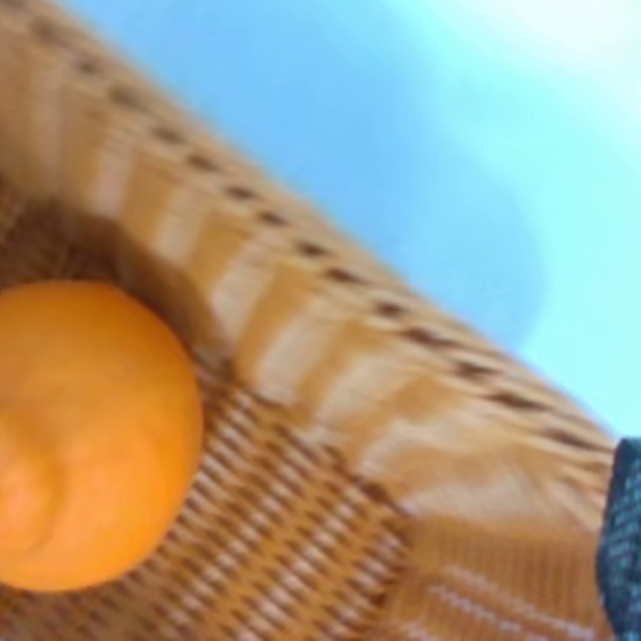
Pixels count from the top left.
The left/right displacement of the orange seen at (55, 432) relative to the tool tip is 1.5 inches to the left.
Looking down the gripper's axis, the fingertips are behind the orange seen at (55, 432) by 4.1 inches.
